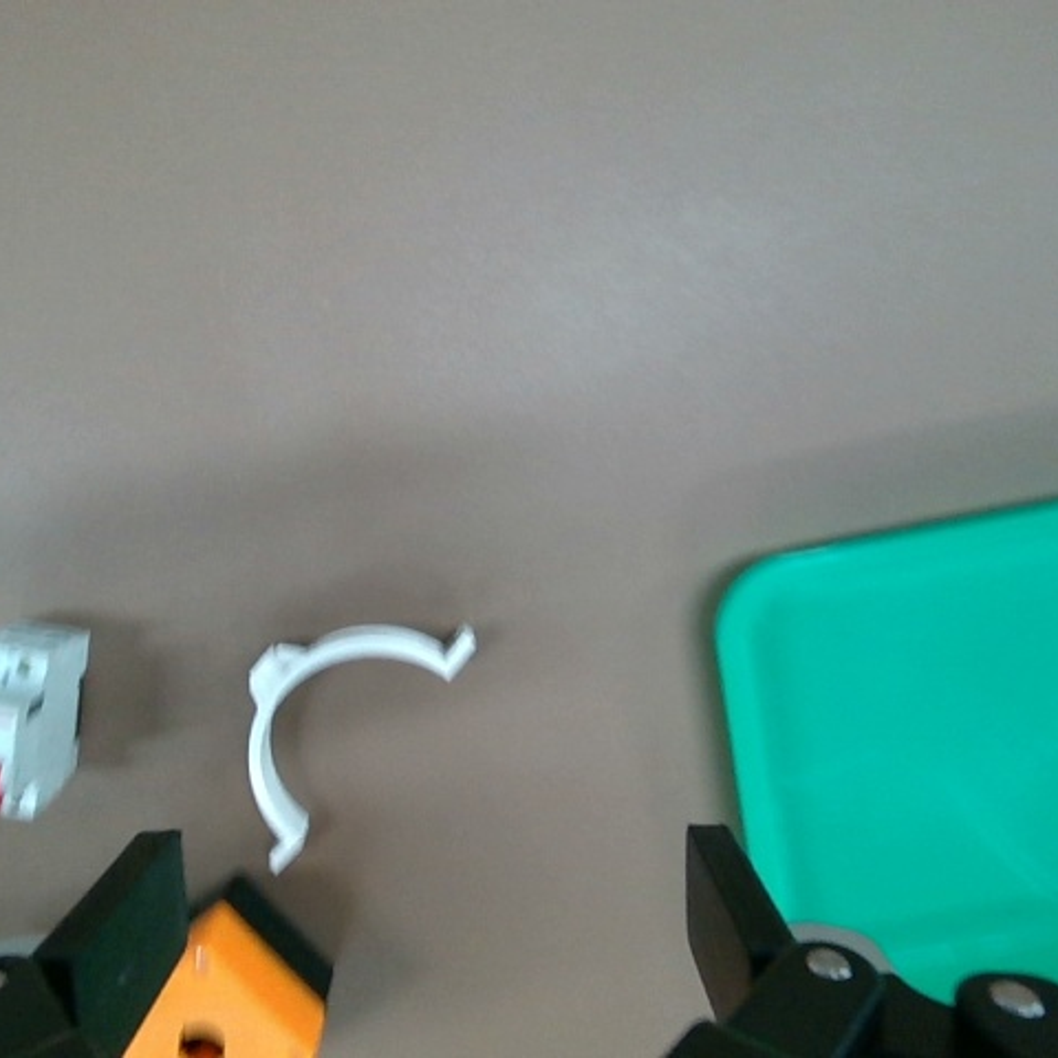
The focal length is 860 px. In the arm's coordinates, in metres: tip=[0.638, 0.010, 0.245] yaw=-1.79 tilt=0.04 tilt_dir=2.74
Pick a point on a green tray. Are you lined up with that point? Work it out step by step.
Green tray: pixel (959, 695)
Where the gripper would land: (468, 574)
Offset right in the picture ≈ 0.246 m
Offset up in the picture ≈ -0.066 m
Picture right, in the arm's axes = (cos(yaw), sin(yaw)) = (cos(-1.79), sin(-1.79)) = (-0.217, -0.976)
Picture up, in the arm's axes = (-sin(yaw), cos(yaw)) = (0.976, -0.217)
Move = offset right × picture right + offset up × picture up = 0.246 × (-0.217, -0.976) + (-0.066) × (0.976, -0.217) = (-0.118, -0.226) m
Target = tip + move = (0.638, 0.010) + (-0.118, -0.226) = (0.520, -0.216) m
Length of the move = √((-0.118)² + (-0.226)²) = 0.255 m
Lined up (within 0.02 m)? 0.255 ≥ 0.02, so no
